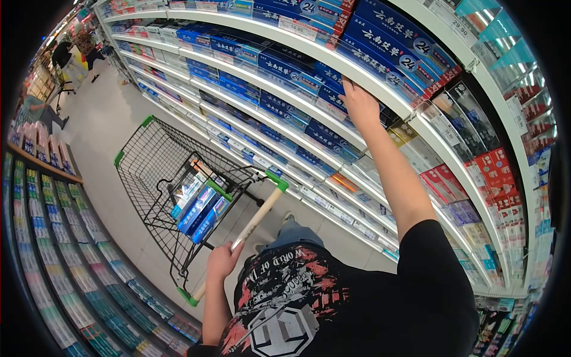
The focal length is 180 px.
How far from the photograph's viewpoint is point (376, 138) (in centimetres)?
36.7

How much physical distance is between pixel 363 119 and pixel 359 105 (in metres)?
0.034

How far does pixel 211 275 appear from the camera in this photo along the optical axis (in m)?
0.440

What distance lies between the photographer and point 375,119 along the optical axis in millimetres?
374

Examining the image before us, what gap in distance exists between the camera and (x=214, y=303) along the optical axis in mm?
391

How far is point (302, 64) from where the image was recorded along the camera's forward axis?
45.8cm

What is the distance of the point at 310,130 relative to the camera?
0.689 m

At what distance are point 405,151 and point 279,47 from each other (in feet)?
1.677

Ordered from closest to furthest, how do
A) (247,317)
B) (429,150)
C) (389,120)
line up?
(247,317), (429,150), (389,120)

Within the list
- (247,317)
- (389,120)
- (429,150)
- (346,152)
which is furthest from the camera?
(346,152)

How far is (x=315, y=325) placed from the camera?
203 mm

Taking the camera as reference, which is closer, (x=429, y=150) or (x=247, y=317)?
(x=247, y=317)

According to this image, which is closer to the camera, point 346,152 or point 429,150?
point 429,150

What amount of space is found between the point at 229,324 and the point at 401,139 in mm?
612

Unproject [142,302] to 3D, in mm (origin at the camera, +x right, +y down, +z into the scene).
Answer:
(-1066, 882, 843)

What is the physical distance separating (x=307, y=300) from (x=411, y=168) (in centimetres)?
32.4

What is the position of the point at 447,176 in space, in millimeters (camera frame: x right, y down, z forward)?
(514, -28, 406)

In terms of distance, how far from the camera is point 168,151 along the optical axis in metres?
0.991

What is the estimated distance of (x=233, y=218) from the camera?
4.505 ft

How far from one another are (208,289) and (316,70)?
691mm

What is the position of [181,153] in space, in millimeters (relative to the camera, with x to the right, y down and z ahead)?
(-650, -203, 1010)

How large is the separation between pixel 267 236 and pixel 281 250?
96.1 centimetres

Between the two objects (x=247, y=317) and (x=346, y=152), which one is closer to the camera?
(x=247, y=317)
